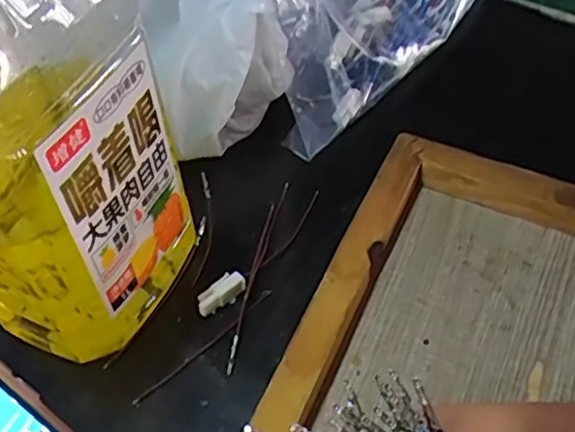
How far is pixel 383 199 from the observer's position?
347 mm

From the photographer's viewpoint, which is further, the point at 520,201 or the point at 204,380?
the point at 520,201

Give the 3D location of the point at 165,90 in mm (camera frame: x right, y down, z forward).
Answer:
(-66, -67, 355)

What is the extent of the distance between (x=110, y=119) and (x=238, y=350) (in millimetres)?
133

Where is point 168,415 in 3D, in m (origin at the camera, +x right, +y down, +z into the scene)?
(-0.053, 0.089, 0.297)

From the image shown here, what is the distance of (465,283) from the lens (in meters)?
0.33

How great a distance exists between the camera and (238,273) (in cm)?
32.8

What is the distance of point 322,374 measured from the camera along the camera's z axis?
0.28m

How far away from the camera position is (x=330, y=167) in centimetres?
39.6

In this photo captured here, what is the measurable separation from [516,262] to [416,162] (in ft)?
0.25

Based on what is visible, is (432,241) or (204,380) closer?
(204,380)

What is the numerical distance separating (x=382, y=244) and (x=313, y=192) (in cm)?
6.6

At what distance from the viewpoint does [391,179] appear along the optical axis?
35.9cm

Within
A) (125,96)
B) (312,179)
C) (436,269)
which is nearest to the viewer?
(125,96)

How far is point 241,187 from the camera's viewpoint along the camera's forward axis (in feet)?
1.25

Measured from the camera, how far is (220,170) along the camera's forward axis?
390 millimetres

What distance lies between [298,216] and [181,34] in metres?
0.12

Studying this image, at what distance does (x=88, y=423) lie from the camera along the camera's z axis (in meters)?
0.29

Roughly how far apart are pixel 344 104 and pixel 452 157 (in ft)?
0.28

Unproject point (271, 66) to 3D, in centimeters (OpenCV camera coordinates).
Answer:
(-1.0, -8.8, 38.9)

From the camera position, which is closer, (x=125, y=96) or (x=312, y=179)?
(x=125, y=96)

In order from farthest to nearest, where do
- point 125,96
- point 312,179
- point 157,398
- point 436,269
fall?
1. point 312,179
2. point 436,269
3. point 157,398
4. point 125,96
